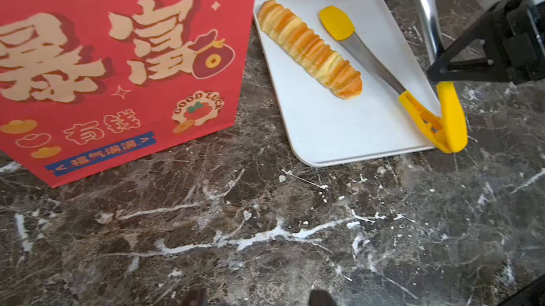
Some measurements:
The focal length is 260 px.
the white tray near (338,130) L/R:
right
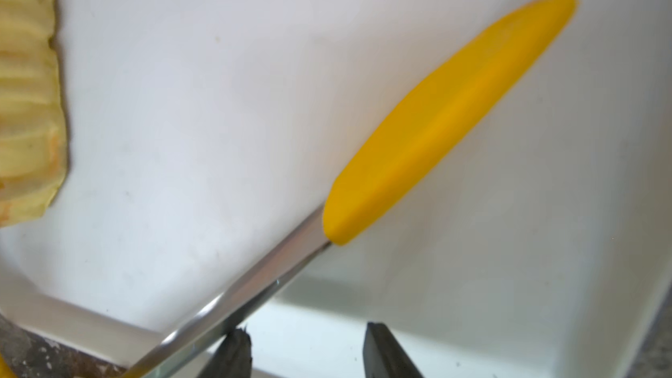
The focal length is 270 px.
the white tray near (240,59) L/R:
left
